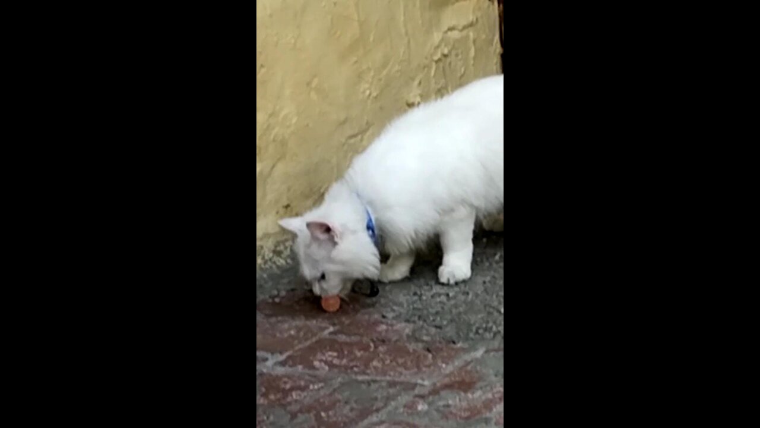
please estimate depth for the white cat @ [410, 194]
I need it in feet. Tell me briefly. About 5.8 feet.
